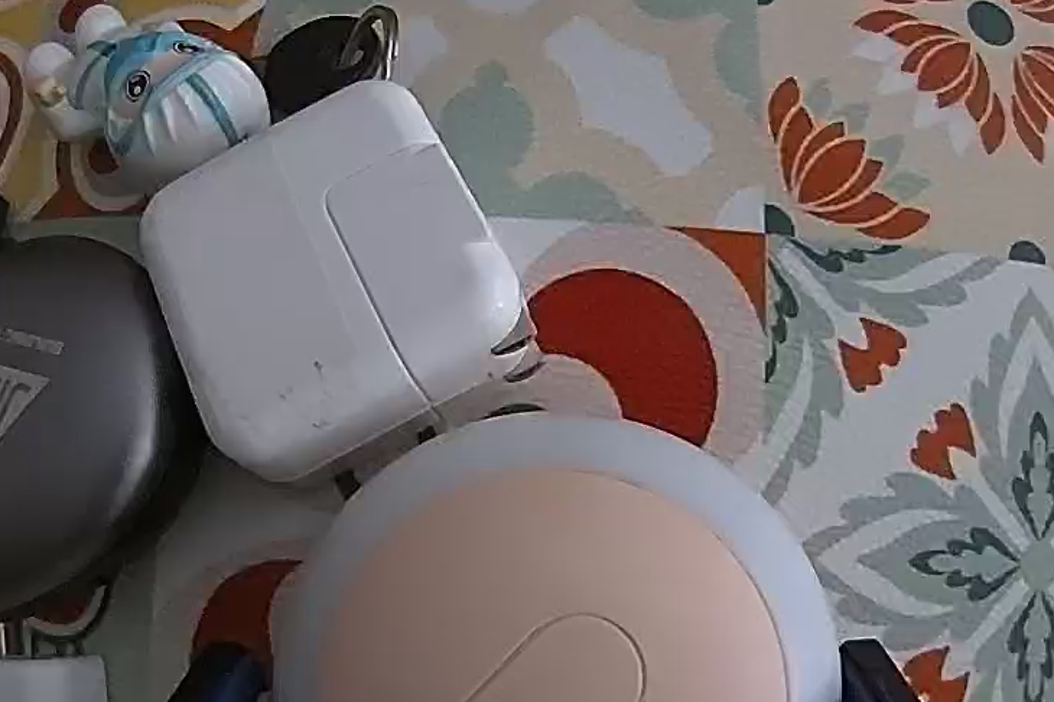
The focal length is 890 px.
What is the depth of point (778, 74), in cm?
14.0
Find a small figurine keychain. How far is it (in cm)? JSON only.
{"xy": [168, 103], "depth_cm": 11.8}
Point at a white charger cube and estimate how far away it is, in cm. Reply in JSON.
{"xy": [337, 285], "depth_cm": 10.7}
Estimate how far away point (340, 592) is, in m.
0.098
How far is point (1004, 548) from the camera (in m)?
0.123
